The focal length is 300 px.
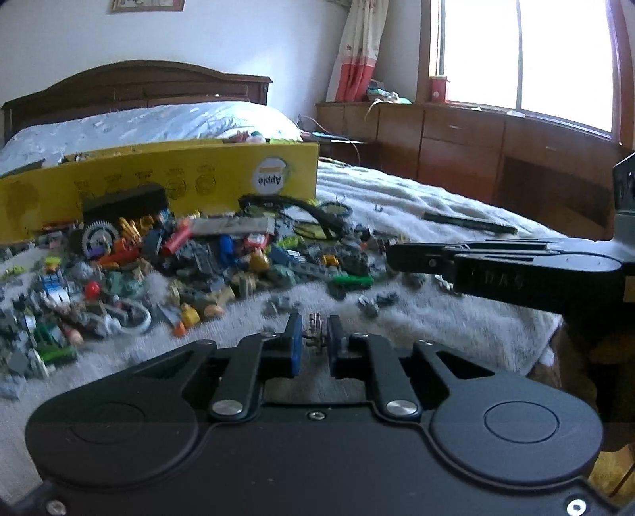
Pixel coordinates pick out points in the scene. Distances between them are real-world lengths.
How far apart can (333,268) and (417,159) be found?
5.184ft

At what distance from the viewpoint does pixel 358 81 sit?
2080 millimetres

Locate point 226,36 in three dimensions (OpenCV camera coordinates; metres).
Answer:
(-0.682, -1.629, 1.749)

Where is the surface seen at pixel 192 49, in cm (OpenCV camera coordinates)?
(-90.8, -147.8, 166.3)

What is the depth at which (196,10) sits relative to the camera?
1520 millimetres

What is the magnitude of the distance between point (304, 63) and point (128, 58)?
144.2 cm

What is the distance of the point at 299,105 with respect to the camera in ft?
7.543

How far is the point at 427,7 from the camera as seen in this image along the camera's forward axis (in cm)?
160.3

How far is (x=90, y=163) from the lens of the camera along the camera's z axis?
0.258 m

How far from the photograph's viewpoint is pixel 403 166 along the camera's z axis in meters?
1.714

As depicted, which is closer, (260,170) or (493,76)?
(260,170)

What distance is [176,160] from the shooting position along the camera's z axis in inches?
12.67

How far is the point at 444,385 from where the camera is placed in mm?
67

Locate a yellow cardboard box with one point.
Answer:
(159, 179)

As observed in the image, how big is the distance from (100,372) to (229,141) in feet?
1.204

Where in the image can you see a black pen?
(468,222)

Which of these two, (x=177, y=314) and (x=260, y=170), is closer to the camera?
(x=177, y=314)

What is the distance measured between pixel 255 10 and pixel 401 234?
243.9 cm
